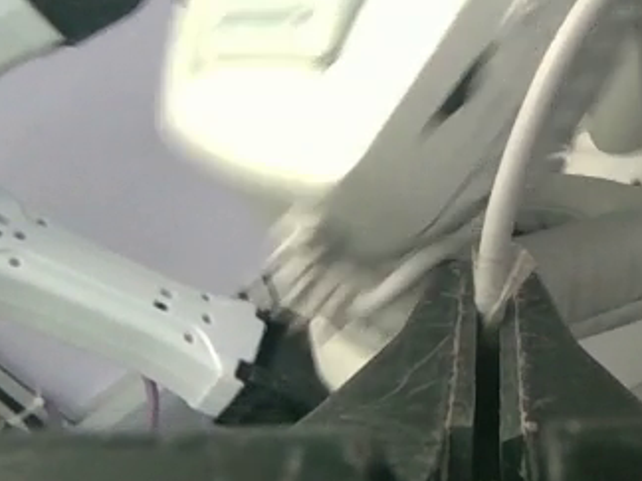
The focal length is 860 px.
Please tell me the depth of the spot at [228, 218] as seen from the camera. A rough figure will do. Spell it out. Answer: Ninety centimetres.
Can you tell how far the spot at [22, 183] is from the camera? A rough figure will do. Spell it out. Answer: Eighty-three centimetres.
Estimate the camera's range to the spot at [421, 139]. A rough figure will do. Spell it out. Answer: Thirteen centimetres.
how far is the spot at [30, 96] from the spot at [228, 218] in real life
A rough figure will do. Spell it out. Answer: Twenty-one centimetres.
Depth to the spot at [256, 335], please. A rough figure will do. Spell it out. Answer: Fifty-nine centimetres.
